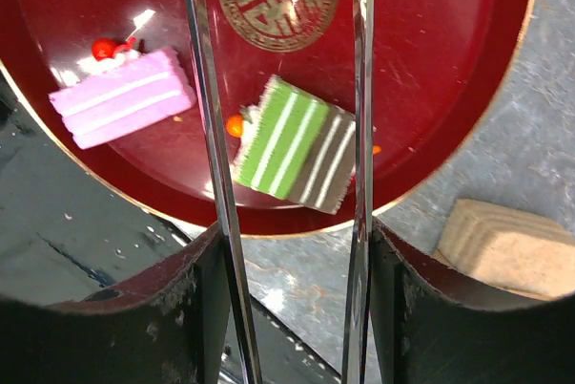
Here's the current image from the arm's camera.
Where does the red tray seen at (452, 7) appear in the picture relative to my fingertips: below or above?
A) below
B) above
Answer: B)
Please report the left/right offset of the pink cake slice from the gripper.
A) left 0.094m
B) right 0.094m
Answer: A)
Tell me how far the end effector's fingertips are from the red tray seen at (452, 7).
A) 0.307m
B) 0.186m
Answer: B)
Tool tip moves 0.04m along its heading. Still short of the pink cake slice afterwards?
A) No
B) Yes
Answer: B)
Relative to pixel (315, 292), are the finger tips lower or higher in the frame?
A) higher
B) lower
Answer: A)
